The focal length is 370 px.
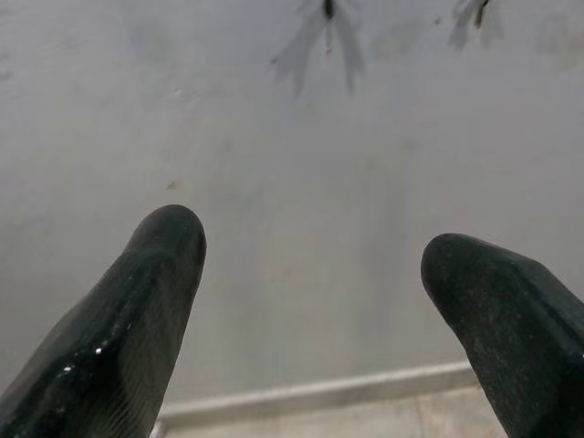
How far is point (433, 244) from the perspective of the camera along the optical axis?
0.10 metres

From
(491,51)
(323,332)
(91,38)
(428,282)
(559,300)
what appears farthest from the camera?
(323,332)

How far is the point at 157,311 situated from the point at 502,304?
6.6cm

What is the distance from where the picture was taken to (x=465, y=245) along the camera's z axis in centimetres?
9.2

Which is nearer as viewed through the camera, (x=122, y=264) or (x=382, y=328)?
(x=122, y=264)

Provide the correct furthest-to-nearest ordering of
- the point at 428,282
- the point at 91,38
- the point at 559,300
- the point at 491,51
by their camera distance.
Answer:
the point at 491,51
the point at 91,38
the point at 428,282
the point at 559,300

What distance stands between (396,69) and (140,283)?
0.55 metres

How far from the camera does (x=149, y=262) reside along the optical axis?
7.2 cm

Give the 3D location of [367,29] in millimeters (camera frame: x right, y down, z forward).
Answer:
(101, -259, 501)

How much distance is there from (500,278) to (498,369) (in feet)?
0.06

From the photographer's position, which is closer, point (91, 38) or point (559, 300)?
point (559, 300)

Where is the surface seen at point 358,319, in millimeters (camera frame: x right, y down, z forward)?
(143, 221, 814)

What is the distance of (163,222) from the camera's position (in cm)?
9.3

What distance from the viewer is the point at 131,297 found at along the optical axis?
0.06m

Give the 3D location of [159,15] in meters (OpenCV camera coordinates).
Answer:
(-0.167, -0.256, 0.459)

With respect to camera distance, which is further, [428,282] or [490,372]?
[428,282]

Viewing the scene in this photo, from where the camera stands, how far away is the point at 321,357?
86.1 centimetres

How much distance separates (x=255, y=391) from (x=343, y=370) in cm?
21.7

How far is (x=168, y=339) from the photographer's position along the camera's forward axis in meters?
0.07

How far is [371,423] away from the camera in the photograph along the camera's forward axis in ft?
2.87

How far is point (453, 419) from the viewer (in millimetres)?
883

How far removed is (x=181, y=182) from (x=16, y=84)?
237mm

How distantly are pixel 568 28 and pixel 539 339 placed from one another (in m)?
0.67
